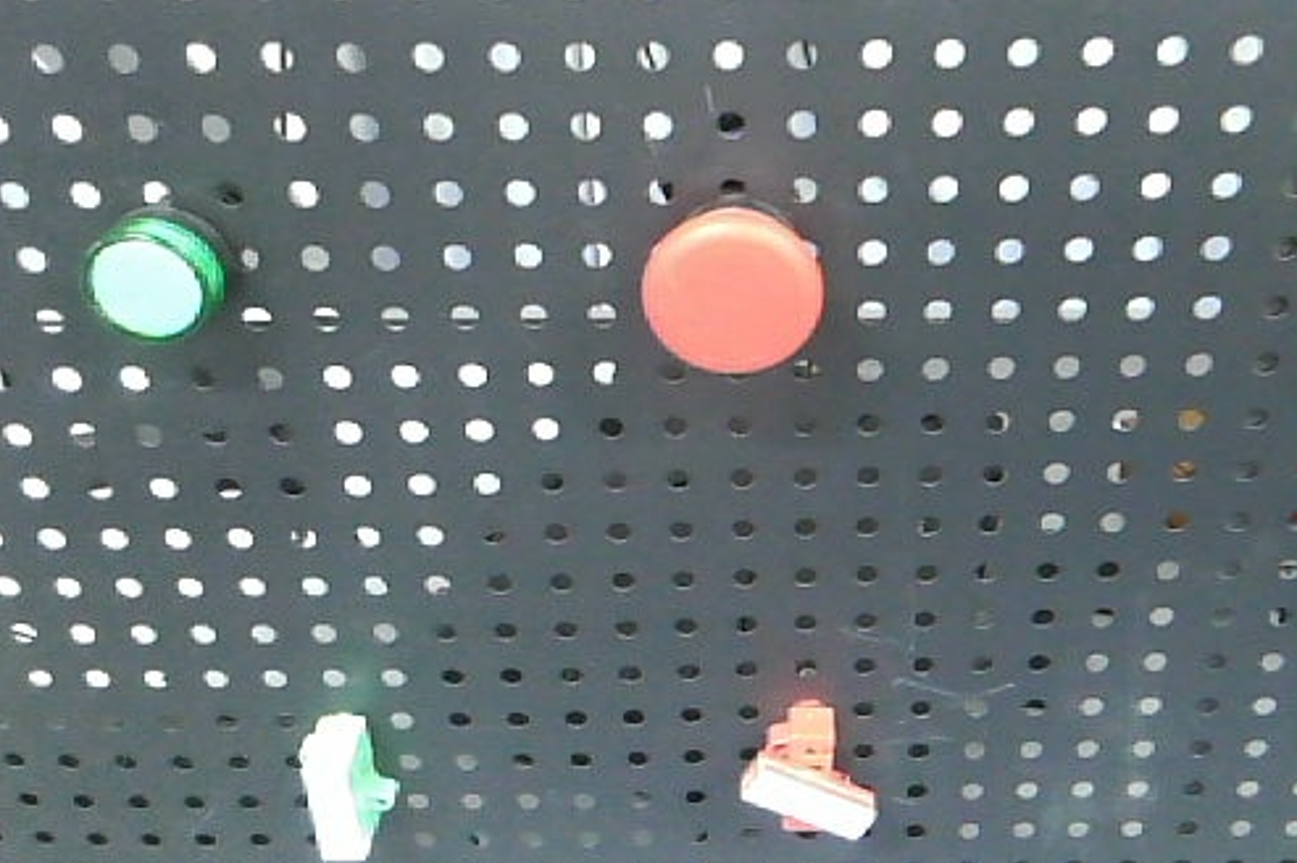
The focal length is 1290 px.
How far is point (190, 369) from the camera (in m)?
0.307
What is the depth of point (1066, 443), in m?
0.320
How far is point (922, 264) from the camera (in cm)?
29.8
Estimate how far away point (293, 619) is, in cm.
34.2
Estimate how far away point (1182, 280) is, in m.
0.300
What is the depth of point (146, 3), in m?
0.269
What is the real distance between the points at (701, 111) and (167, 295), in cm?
12.4
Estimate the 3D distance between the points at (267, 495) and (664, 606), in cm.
10.4
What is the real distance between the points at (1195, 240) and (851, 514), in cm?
10.9
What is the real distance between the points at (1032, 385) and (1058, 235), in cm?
4.0
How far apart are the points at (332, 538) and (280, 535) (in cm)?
1.3
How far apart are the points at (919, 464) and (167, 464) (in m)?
0.186
